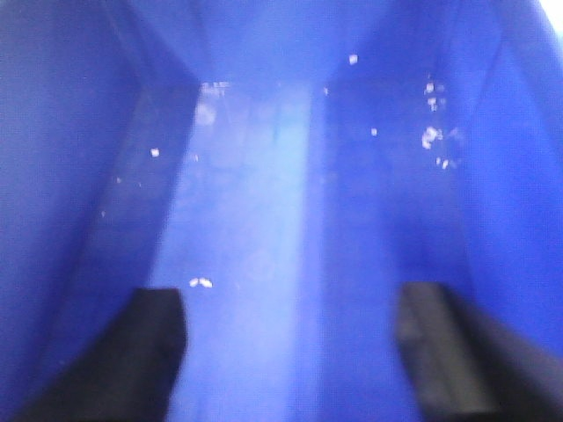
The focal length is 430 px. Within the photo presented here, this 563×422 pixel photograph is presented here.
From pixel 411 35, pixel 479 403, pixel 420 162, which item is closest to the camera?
pixel 479 403

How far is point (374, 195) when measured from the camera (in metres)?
0.37

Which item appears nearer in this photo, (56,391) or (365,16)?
(56,391)

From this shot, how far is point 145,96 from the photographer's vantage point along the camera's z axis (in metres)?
0.47

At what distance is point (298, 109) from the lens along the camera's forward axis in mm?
441

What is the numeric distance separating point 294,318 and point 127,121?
26.8 centimetres

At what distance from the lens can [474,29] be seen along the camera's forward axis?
327 millimetres

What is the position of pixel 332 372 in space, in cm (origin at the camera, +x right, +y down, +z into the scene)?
(3.3, 11.6, 29.2)

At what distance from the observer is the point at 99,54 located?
0.40 m

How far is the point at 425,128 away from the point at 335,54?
0.380 ft

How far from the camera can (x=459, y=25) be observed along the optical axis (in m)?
0.36

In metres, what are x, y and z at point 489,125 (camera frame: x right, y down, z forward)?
(0.142, -0.050, 0.304)

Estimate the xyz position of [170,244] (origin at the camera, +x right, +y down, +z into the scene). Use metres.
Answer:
(-0.093, 0.039, 0.360)

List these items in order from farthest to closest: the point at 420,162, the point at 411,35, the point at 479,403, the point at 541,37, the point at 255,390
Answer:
1. the point at 411,35
2. the point at 420,162
3. the point at 255,390
4. the point at 541,37
5. the point at 479,403

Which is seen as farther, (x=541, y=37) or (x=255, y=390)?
(x=255, y=390)

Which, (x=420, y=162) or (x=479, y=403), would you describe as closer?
(x=479, y=403)

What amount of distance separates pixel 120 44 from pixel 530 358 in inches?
17.72

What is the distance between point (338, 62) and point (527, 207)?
0.848 ft

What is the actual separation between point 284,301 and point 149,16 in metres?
0.29

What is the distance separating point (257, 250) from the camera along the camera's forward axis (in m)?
0.35

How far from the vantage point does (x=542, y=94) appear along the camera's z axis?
225 millimetres

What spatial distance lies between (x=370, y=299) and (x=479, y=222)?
98 mm

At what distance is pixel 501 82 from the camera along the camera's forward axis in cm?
27.8
